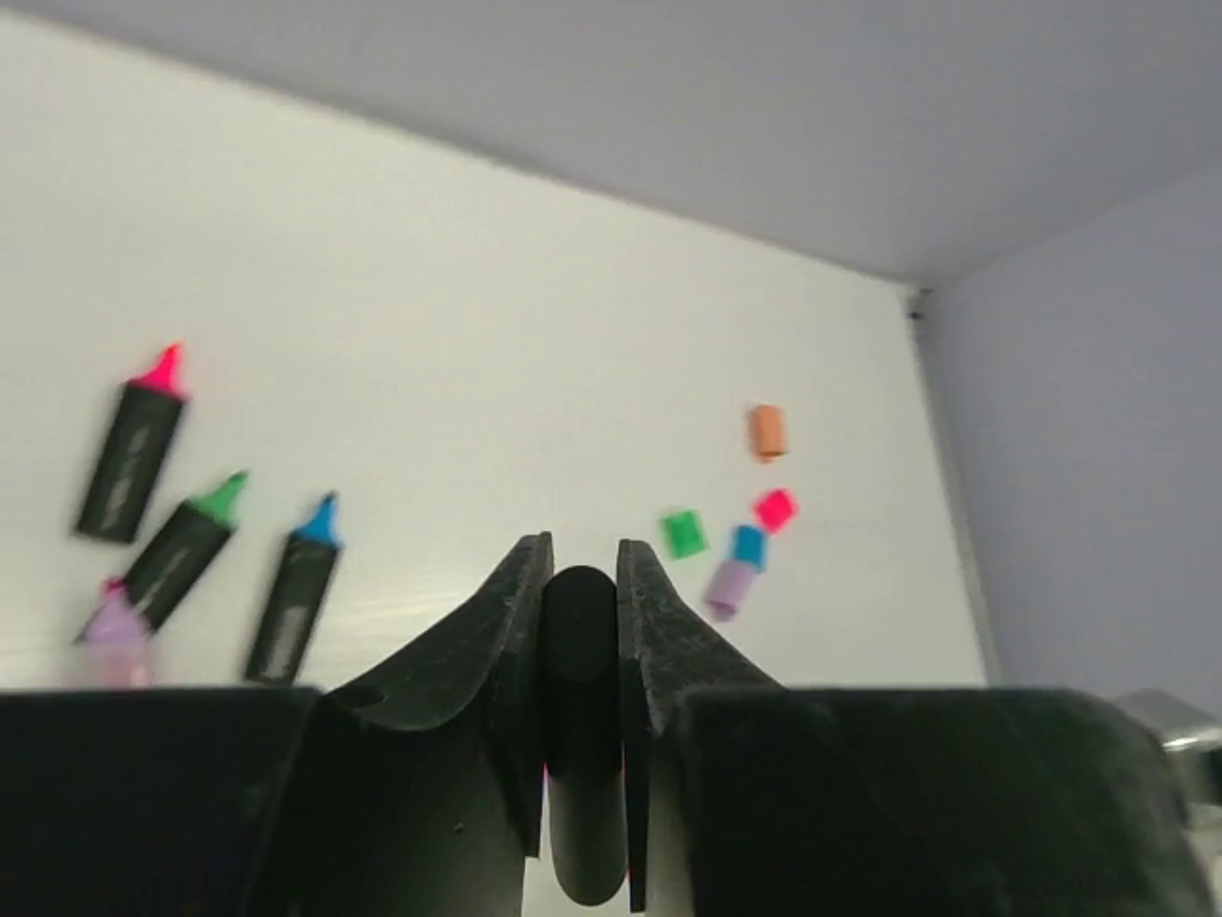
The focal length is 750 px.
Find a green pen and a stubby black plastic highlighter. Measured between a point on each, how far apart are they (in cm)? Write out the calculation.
Green pen: pixel (201, 524), depth: about 34.3 cm
Stubby black plastic highlighter: pixel (142, 428), depth: about 33.8 cm
Gap in the image plane: about 5.0 cm
Depth gap = 34.3 - 33.8 = 0.5 cm
Total distance = sqrt(gap in the image plane^2 + depth gap^2) = sqrt(5.0^2 + 0.5^2) = 5.0 cm
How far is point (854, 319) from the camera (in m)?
0.737
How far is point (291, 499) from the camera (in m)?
0.384
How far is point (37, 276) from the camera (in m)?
0.340
